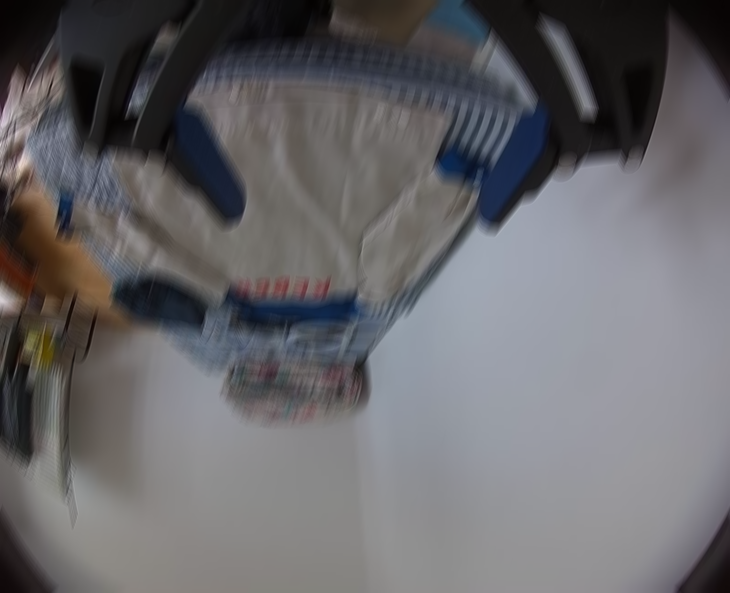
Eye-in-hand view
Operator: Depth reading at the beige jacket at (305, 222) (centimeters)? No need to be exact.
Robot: 53 cm
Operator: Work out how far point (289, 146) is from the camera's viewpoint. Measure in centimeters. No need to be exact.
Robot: 37 cm
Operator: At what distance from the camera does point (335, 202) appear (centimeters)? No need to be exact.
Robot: 48 cm
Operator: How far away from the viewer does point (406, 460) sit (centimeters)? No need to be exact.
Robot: 88 cm
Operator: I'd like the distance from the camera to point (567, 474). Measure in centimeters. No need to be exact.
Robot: 27 cm
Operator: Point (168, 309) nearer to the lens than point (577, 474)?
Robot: no
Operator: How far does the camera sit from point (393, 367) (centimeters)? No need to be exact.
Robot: 109 cm
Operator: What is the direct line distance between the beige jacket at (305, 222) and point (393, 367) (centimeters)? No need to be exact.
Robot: 74 cm
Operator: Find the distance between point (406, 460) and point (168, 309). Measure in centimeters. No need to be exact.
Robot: 94 cm
